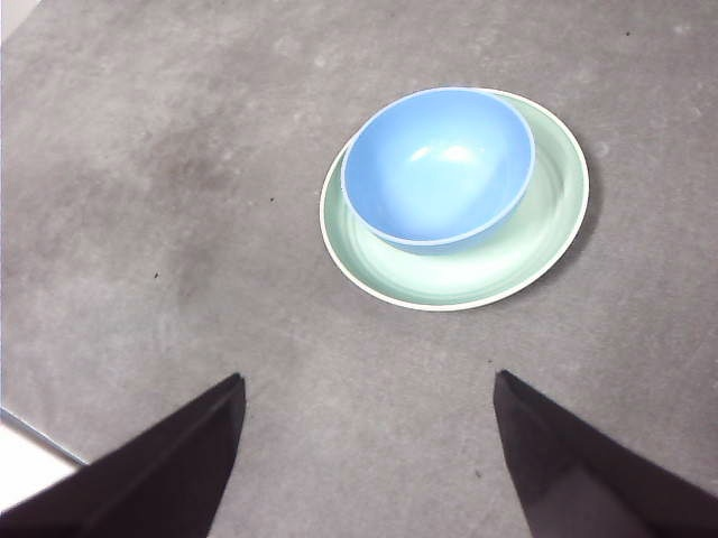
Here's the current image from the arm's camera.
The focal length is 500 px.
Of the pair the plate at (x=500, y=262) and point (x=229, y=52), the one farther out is point (x=229, y=52).
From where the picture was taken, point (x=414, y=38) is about 505 mm away.
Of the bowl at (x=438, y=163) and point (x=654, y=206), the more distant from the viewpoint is the bowl at (x=438, y=163).
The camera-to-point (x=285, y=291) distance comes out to 409 mm.
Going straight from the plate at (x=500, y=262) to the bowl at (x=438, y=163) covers 111 mm.
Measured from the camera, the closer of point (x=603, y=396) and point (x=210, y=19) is point (x=603, y=396).
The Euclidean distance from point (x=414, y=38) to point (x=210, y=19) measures 269 mm.
